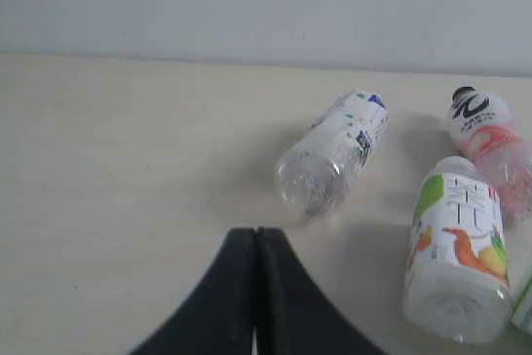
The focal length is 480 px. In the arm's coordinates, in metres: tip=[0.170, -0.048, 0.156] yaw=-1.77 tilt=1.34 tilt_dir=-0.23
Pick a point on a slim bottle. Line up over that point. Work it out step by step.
Slim bottle: at (334, 152)
Where the gripper would land: below the image
Offset right in the image ≈ 0.082 m
Offset up in the image ≈ 0.247 m
Image right, in the arm's axes = (cos(yaw), sin(yaw)) = (cos(-1.77), sin(-1.77)) = (-0.198, -0.980)
Image up, in the arm's axes = (-sin(yaw), cos(yaw)) = (0.980, -0.198)
Move = offset right × image right + offset up × image up = 0.082 × (-0.198, -0.980) + 0.247 × (0.980, -0.198) = (0.226, -0.129) m
Target = tip + move = (0.170, -0.048) + (0.226, -0.129) = (0.396, -0.177) m
Distance to move = √(0.226² + (-0.129)²) = 0.260 m
Lined up before the move (within 0.02 m)? 0.260 ≥ 0.02, so no
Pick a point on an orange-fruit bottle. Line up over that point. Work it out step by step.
Orange-fruit bottle: at (457, 246)
Where the gripper would land: below the image
Offset right in the image ≈ 0.149 m
Offset up in the image ≈ 0.144 m
Image right, in the arm's axes = (cos(yaw), sin(yaw)) = (cos(-1.77), sin(-1.77)) = (-0.198, -0.980)
Image up, in the arm's axes = (-sin(yaw), cos(yaw)) = (0.980, -0.198)
Move = offset right × image right + offset up × image up = 0.149 × (-0.198, -0.980) + 0.144 × (0.980, -0.198) = (0.112, -0.175) m
Target = tip + move = (0.170, -0.048) + (0.112, -0.175) = (0.282, -0.223) m
Distance to move = √(0.112² + (-0.175)²) = 0.208 m
Lined up before the move (within 0.02 m)? 0.208 ≥ 0.02, so no
